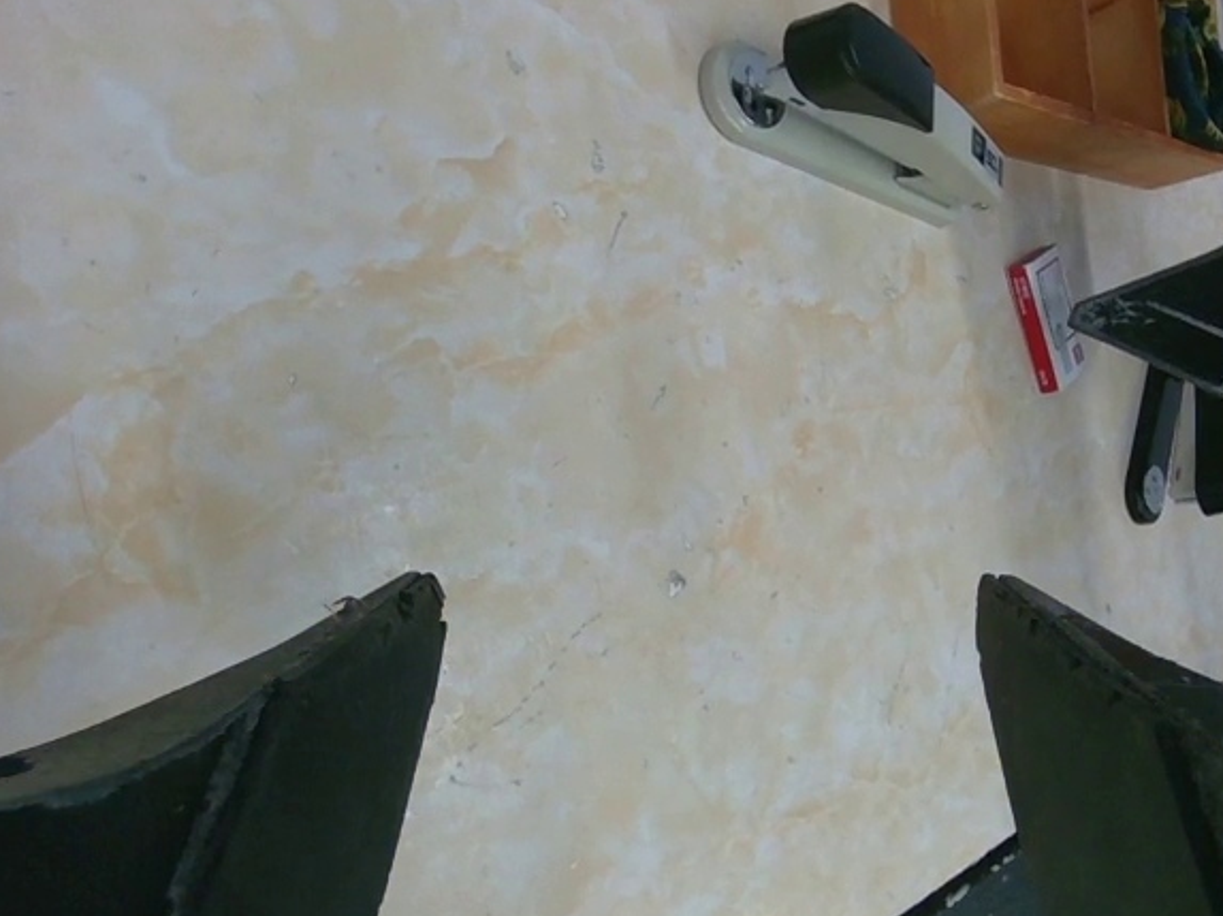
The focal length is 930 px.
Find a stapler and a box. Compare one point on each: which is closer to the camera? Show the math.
Stapler: at (846, 114), depth ≈ 33.4 cm
Box: at (1040, 280), depth ≈ 46.8 cm
Comparison: 33.4 < 46.8
Answer: stapler
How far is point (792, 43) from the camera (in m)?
0.309
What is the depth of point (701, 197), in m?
0.335
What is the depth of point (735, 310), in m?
0.344
